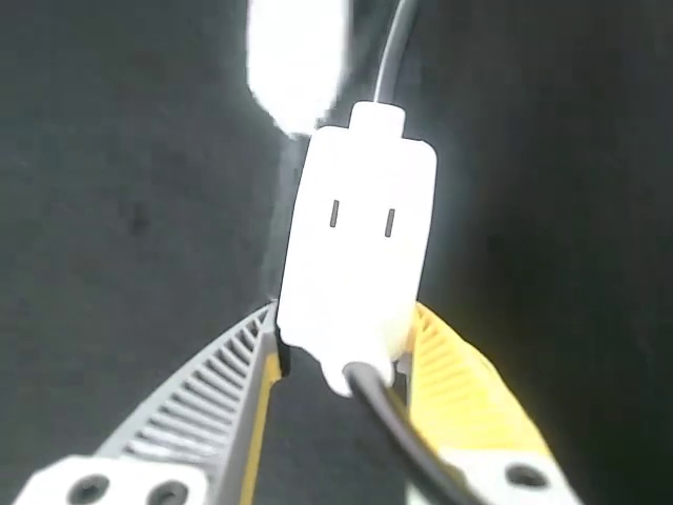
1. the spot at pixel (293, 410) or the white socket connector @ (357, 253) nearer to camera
the white socket connector @ (357, 253)
